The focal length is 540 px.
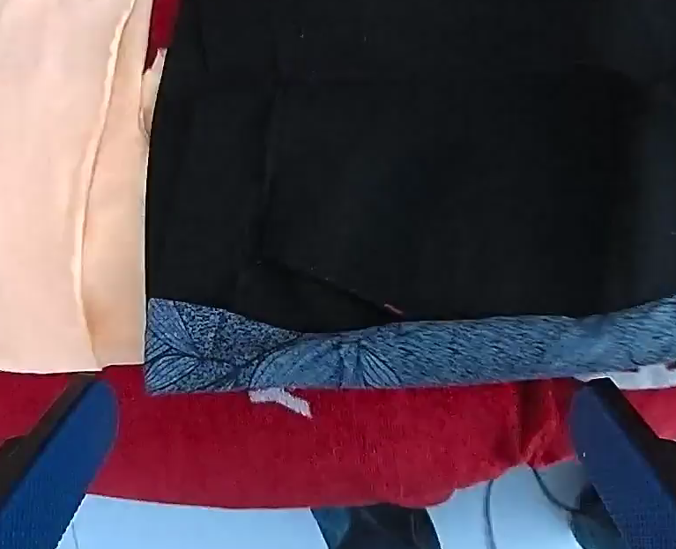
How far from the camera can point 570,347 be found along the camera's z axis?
258mm

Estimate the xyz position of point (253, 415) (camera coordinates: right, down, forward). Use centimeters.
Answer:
(-4.7, 8.0, 29.8)

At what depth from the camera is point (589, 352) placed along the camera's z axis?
25.8 centimetres

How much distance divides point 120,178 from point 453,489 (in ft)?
0.923

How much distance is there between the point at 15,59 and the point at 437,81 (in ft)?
0.966

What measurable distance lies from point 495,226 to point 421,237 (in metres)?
0.039

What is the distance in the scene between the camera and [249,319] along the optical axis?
26.9 cm

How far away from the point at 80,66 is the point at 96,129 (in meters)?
0.053

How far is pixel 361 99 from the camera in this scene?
0.283 metres

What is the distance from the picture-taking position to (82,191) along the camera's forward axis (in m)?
0.293

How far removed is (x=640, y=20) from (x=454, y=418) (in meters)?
0.270

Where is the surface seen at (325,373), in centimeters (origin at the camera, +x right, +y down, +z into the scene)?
(-0.6, 4.8, 26.0)

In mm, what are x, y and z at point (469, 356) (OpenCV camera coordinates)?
(64, 41, 261)

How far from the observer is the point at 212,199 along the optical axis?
27.8cm

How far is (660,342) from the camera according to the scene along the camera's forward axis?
0.842ft

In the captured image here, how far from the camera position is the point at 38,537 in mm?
75

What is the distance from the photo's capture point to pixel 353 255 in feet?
0.888

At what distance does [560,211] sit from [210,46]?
219mm
